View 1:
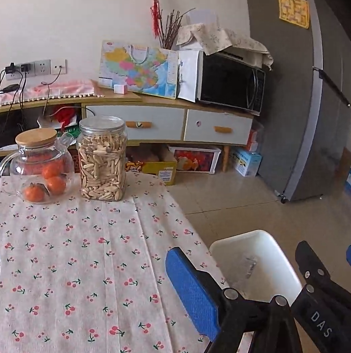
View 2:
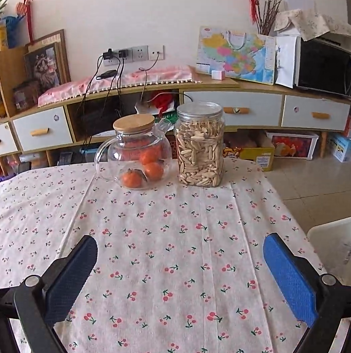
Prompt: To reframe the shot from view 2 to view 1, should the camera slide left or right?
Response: Right.

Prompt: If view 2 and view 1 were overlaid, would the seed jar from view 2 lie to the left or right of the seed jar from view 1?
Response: Right.

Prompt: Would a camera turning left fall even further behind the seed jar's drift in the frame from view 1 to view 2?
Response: Yes.

